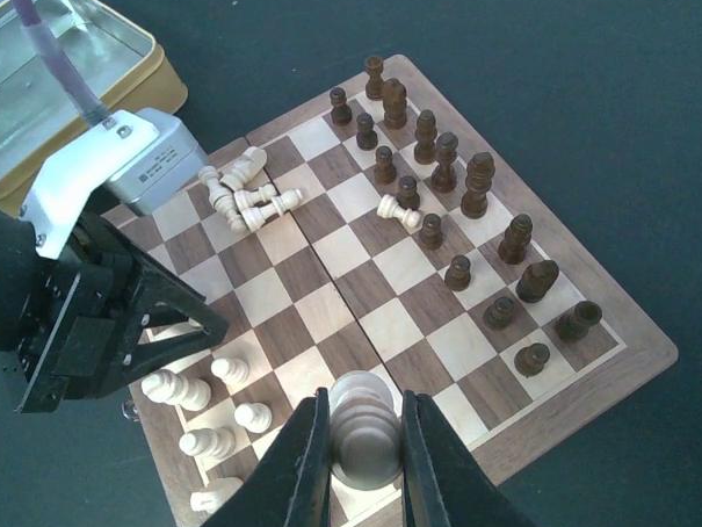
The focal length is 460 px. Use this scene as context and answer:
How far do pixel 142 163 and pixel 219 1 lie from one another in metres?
0.354

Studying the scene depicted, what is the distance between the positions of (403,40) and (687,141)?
0.781 feet

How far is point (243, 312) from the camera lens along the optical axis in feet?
0.952

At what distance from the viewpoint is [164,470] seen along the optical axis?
0.851ft

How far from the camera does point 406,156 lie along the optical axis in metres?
0.321

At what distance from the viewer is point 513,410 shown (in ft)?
0.806

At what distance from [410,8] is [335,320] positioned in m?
0.310

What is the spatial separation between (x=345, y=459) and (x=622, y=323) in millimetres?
232

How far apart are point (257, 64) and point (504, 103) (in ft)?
0.727

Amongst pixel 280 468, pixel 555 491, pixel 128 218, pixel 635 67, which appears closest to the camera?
pixel 280 468

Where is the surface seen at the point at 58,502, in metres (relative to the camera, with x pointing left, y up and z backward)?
(0.183, -0.150, -0.282)

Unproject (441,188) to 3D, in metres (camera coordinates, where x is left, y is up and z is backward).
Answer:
(-0.060, 0.050, -0.302)

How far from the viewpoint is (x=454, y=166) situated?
0.312 meters

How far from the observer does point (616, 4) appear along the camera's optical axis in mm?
386

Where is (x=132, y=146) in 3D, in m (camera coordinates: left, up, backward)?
(0.089, 0.047, -0.183)

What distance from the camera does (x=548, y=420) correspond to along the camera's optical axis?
24.1cm

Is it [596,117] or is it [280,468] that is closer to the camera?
[280,468]

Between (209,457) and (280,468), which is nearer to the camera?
(280,468)

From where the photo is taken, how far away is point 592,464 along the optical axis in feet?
0.825

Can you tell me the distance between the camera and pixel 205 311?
243 mm

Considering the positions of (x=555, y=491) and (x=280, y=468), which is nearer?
(x=280, y=468)

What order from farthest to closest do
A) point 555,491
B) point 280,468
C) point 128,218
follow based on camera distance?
1. point 128,218
2. point 555,491
3. point 280,468

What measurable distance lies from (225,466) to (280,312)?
0.093 meters
